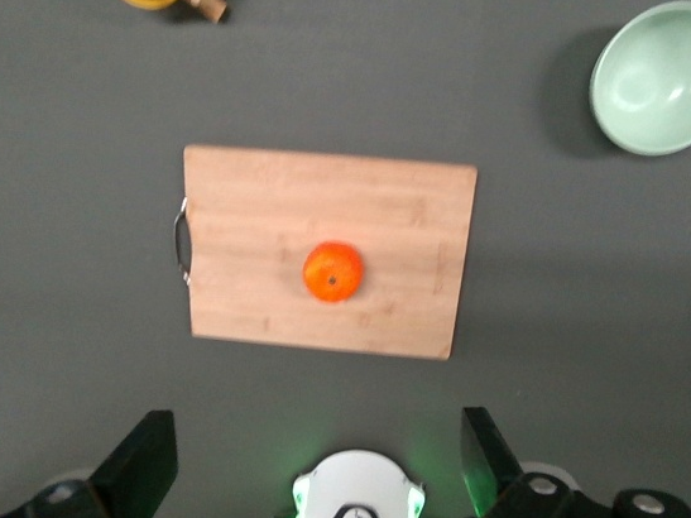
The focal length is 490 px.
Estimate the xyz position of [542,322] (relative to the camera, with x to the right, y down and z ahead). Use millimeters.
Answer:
(243, 79, 600)

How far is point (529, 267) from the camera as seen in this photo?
0.579m

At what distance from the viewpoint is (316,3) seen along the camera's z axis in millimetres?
506

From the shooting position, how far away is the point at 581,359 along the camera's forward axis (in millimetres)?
612

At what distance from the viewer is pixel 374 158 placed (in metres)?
0.547

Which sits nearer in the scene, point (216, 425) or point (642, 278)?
point (642, 278)

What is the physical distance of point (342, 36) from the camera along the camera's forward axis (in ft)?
1.688

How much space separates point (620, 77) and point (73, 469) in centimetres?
88.3

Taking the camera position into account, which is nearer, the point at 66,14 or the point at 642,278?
the point at 66,14

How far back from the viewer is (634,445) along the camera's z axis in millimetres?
644

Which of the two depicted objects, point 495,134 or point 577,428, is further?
point 577,428

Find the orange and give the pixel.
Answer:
(334, 272)

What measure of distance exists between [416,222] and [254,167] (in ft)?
0.637

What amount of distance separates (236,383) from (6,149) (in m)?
0.400

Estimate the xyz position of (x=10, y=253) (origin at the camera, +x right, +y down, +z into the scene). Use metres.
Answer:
(-0.427, -0.007, 0.623)

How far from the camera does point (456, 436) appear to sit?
66.0 centimetres

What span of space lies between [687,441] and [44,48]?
0.923m

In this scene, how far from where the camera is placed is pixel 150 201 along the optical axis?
588 millimetres
